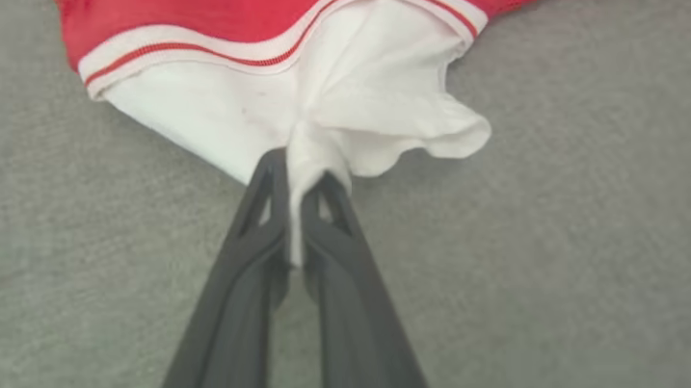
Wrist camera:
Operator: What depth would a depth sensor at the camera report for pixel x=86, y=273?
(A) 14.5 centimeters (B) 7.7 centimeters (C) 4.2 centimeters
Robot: A
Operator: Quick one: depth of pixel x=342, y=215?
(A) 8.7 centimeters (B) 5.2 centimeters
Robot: A
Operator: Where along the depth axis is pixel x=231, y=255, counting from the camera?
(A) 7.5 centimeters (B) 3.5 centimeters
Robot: A
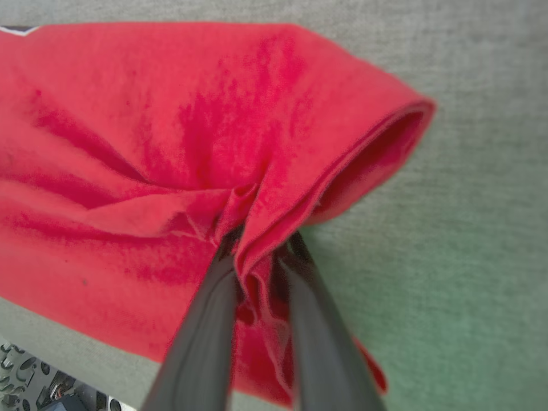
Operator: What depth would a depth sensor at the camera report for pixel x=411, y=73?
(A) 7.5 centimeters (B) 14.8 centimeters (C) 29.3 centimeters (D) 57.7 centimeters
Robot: A
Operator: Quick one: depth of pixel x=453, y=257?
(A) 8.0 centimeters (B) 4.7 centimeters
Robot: A
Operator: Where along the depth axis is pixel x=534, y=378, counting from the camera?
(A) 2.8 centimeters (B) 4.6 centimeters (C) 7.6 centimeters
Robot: C
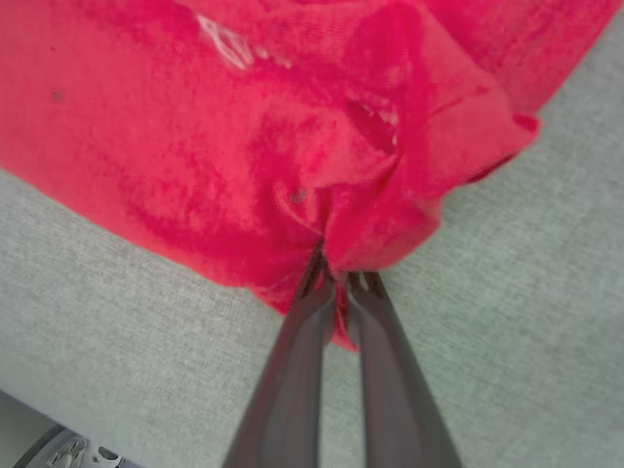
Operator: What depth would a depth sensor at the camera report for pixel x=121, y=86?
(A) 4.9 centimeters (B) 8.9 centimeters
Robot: B
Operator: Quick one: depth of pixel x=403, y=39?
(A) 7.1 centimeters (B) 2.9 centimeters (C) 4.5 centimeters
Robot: A
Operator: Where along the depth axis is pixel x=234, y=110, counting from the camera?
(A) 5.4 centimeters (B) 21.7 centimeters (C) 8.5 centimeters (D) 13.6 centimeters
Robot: C
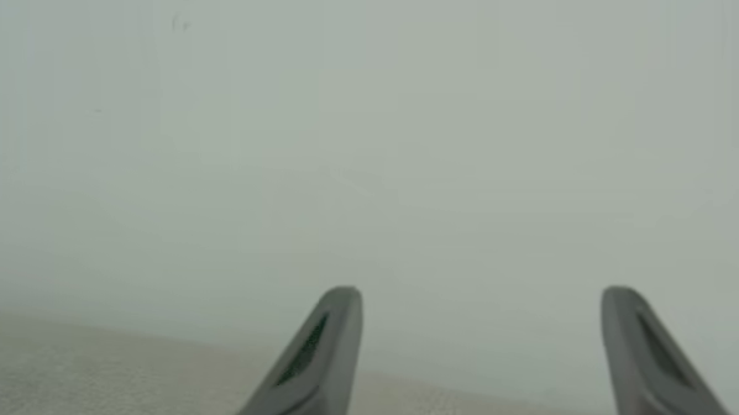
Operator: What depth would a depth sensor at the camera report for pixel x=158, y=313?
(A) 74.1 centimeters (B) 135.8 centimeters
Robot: A
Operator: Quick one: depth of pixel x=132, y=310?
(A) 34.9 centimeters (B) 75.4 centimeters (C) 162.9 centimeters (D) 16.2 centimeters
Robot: B
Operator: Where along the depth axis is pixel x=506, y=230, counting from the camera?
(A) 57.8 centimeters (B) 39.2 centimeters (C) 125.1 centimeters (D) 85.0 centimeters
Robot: A
